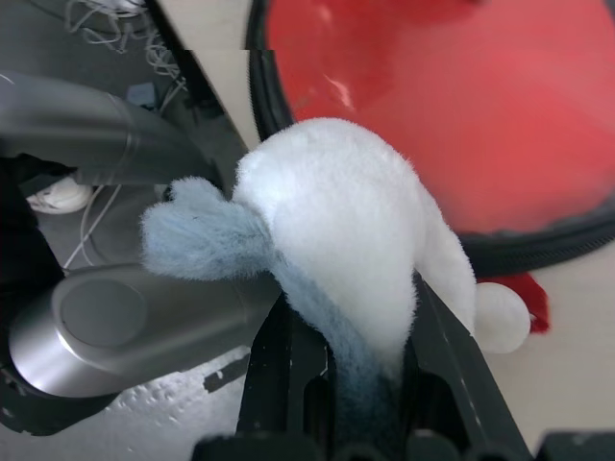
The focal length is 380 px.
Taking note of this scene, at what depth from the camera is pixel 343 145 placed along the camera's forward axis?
7.6 centimetres

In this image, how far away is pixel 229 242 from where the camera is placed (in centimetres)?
6.2

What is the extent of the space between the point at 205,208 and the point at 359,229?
1.03 inches

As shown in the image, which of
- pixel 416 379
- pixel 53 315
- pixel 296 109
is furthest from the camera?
pixel 53 315

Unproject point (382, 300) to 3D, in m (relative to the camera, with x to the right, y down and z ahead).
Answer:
(0.013, 0.011, 0.062)

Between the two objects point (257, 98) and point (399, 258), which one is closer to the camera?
point (399, 258)

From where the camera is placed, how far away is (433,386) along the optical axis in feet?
0.193

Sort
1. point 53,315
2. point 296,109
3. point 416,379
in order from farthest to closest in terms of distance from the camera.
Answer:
point 53,315 > point 296,109 > point 416,379

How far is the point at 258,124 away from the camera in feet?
0.544

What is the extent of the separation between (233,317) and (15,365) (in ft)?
0.544

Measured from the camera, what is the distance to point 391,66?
0.169 m

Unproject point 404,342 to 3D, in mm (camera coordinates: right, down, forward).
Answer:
(17, 19, 63)

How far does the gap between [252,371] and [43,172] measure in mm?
423

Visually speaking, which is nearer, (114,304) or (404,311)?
(404,311)

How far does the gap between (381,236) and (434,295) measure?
21 millimetres

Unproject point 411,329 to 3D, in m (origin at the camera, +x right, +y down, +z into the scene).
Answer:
(0.019, 0.017, 0.065)

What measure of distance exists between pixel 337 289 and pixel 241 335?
337 mm

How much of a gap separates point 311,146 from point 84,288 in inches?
10.15

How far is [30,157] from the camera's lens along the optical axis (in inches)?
14.16

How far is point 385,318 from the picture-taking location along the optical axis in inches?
2.45

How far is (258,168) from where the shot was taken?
0.244ft

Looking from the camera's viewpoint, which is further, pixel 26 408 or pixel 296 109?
pixel 26 408

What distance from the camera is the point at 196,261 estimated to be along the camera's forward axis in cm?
6.1
